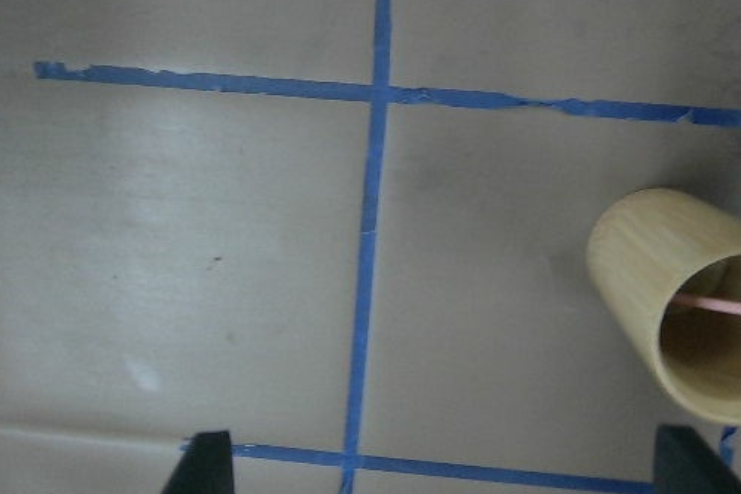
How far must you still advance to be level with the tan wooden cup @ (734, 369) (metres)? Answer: 0.169 m.
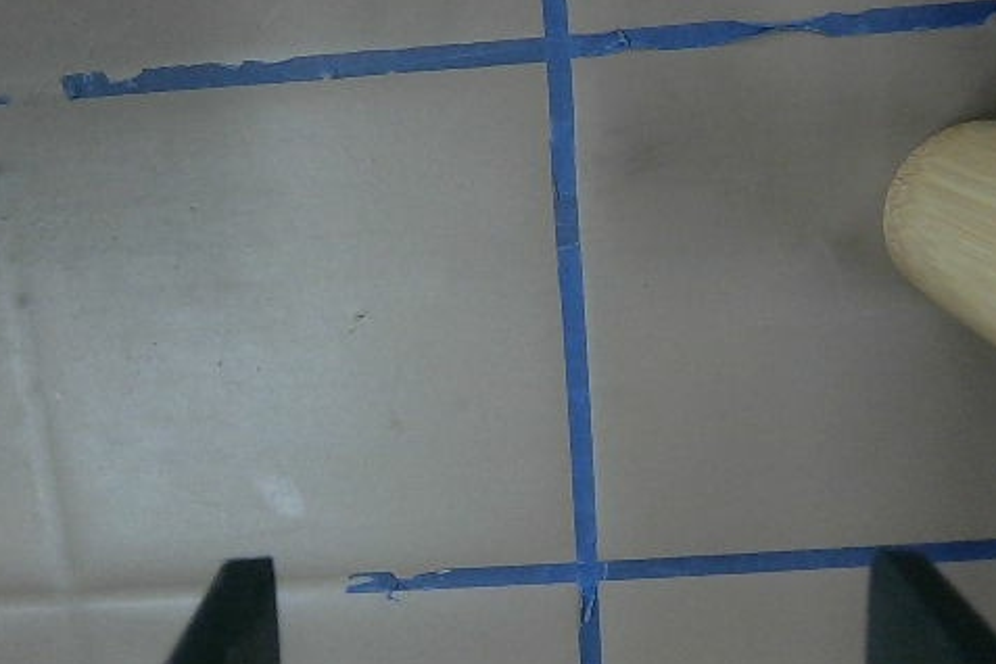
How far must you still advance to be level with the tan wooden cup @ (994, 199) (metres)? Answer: 0.165 m.
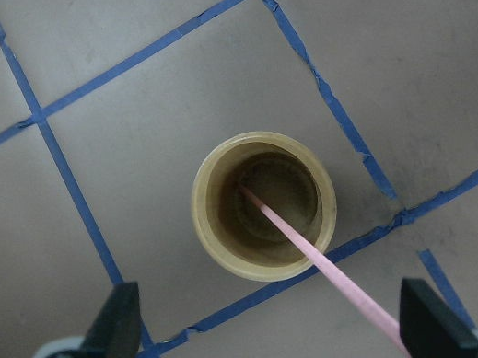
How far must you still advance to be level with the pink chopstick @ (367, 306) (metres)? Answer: 0.019 m.
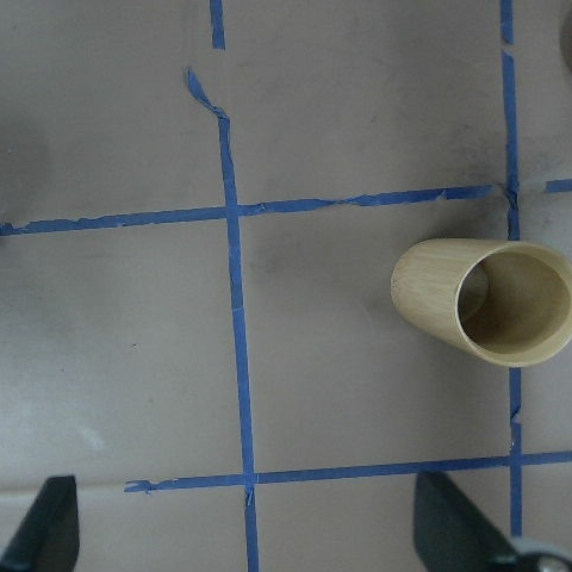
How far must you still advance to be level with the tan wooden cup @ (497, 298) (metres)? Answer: 0.293 m.
